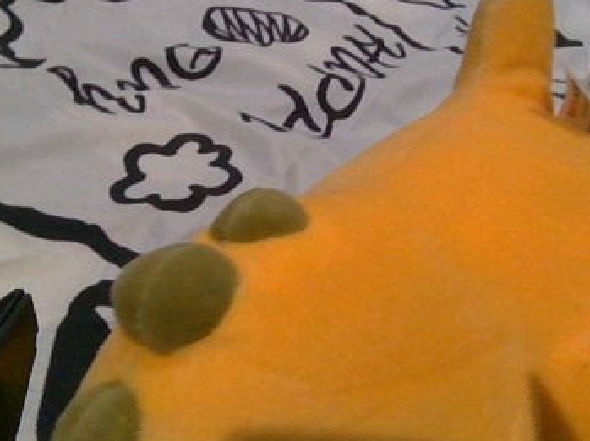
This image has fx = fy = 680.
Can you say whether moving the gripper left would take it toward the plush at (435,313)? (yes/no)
No.
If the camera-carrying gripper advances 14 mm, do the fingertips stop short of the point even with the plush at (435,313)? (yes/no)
Yes.
